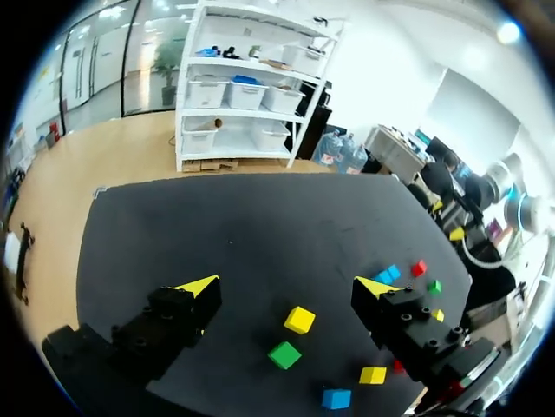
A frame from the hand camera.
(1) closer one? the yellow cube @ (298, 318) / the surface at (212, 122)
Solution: The nearer one is the yellow cube @ (298, 318).
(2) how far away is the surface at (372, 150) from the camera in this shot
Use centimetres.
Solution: Roughly 288.1 centimetres.
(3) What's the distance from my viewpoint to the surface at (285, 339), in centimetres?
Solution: It's 22.0 centimetres away.
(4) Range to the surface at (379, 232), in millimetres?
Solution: Its depth is about 457 millimetres.
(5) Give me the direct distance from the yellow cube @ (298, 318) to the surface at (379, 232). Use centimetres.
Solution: Straight line: 34.8 centimetres.
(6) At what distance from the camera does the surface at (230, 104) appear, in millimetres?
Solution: 1189 millimetres from the camera.
